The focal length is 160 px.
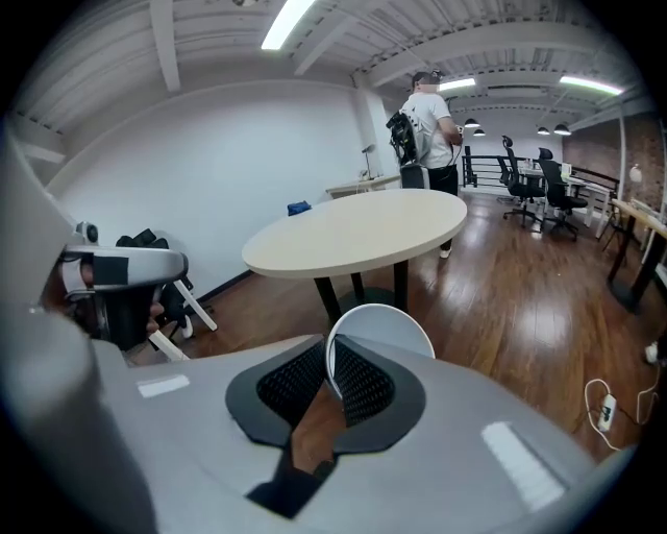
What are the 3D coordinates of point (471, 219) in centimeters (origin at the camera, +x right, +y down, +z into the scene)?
(192.4, -60.4, 175.3)

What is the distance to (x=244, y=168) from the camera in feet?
5.093

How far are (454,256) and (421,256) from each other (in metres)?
0.318

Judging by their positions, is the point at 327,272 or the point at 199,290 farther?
the point at 199,290

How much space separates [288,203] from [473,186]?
13.563 ft

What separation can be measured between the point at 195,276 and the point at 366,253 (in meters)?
2.201

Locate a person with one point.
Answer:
[426,119]

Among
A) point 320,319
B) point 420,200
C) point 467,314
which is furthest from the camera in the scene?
point 320,319

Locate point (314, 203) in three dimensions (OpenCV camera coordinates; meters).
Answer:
(-0.296, -0.862, 2.219)

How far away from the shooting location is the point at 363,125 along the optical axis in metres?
2.239

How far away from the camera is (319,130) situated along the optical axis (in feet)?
6.200

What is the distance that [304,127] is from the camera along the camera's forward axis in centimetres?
176.1

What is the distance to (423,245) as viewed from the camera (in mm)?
293

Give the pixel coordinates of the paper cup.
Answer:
(383,330)

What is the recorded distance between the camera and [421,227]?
33.9 cm

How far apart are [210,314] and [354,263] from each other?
6.402 feet

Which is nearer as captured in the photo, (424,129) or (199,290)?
(424,129)

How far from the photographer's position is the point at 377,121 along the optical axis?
2.167 metres

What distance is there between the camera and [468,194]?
274.1cm
